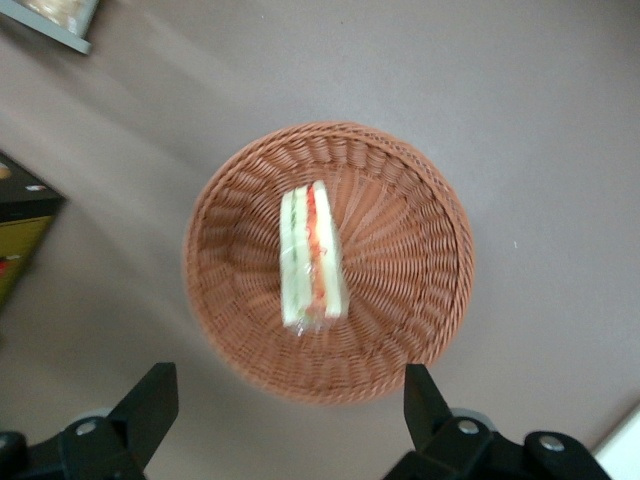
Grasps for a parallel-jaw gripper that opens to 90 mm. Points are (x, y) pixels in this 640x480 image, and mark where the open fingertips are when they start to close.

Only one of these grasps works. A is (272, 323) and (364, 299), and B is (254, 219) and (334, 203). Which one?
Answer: A

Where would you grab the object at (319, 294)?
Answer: [[268, 304], [355, 280]]

